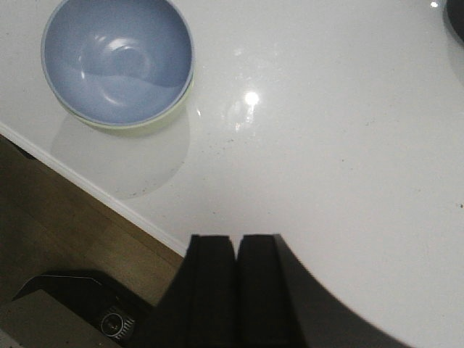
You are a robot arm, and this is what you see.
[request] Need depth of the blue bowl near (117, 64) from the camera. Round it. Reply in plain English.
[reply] I'd estimate 38 cm.
